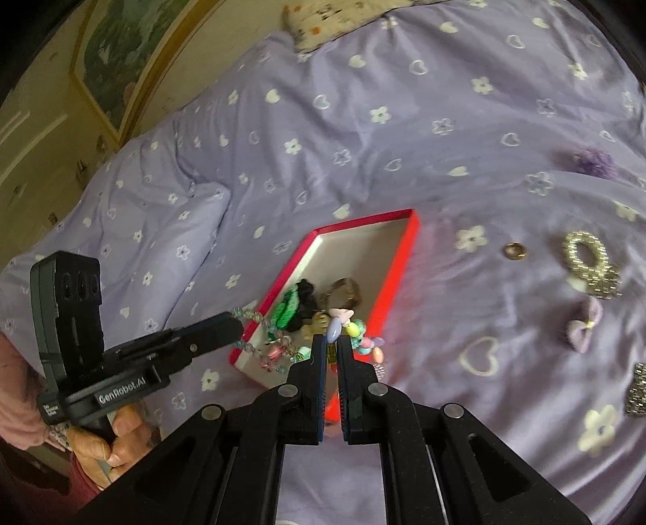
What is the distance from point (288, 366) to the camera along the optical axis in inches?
11.65

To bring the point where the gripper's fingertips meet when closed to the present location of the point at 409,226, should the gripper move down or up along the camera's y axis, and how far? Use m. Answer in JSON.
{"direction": "up", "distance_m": 0.101}

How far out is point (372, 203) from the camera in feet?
1.430

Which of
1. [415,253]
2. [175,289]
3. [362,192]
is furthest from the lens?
[175,289]

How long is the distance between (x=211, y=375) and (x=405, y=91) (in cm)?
66.6

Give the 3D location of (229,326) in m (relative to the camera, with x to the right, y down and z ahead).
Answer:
(-0.068, 0.034, 0.159)

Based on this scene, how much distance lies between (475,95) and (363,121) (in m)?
0.259

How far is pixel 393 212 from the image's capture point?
348 millimetres

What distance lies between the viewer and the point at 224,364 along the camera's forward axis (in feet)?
1.167

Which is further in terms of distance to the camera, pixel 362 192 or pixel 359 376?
pixel 362 192

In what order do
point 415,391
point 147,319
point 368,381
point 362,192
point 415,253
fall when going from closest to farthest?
1. point 368,381
2. point 415,391
3. point 415,253
4. point 362,192
5. point 147,319

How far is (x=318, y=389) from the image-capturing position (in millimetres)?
80

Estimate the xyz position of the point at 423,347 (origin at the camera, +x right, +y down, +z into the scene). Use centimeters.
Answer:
(9.0, 6.6, 21.4)

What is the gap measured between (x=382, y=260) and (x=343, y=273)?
0.063 m

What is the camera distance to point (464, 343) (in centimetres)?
19.3

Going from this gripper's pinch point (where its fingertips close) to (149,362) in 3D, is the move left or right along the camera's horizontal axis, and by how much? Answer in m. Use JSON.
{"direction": "left", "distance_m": 0.099}

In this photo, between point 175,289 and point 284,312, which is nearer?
point 284,312

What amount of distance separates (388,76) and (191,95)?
87.6cm

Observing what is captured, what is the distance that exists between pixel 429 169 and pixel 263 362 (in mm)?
406

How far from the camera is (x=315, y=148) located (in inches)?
21.76

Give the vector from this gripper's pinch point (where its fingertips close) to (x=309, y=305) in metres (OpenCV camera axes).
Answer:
(-0.025, 0.001, 0.202)

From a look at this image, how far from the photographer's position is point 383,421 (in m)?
0.067

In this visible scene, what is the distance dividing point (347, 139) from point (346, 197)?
149 millimetres

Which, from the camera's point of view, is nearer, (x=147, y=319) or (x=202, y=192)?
(x=147, y=319)

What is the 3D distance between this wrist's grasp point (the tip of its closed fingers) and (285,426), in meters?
0.066

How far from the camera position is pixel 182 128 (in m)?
0.713

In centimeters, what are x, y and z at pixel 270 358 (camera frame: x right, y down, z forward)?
(-7.5, 10.6, 30.8)
